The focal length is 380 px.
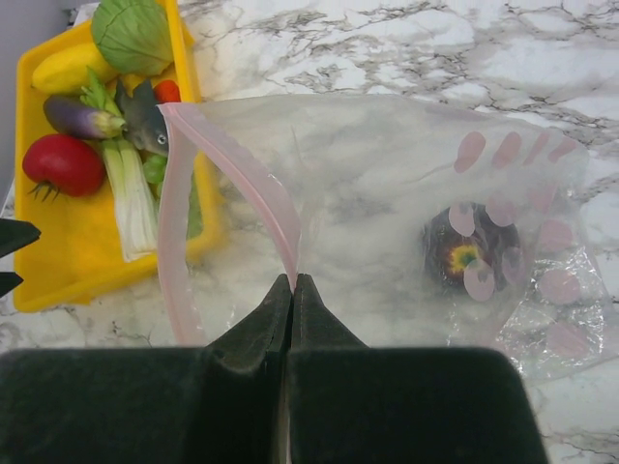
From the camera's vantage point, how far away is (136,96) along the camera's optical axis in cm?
46.0

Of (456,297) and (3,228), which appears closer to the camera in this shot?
(3,228)

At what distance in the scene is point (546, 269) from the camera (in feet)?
1.071

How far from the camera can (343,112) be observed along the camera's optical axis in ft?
1.391

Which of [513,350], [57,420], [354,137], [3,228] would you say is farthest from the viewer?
[354,137]

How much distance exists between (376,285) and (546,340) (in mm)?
148

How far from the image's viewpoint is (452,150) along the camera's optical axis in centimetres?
37.8

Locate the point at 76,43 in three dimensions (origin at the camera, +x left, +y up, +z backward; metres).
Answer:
(0.318, 0.257, -0.507)

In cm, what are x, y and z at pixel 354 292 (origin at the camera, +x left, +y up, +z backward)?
(-4.1, -5.6, -36.8)

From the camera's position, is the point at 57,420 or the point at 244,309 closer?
the point at 57,420

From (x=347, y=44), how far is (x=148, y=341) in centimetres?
41.2

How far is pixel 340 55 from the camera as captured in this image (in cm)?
45.1

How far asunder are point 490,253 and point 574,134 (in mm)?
140

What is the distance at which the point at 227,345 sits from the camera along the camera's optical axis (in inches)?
3.21

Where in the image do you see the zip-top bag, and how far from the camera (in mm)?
(387, 193), 385 mm

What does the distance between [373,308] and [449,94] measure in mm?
238

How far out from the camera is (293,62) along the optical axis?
1.534 ft

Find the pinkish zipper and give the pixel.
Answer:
(259, 182)

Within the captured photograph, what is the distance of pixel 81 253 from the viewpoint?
0.470m
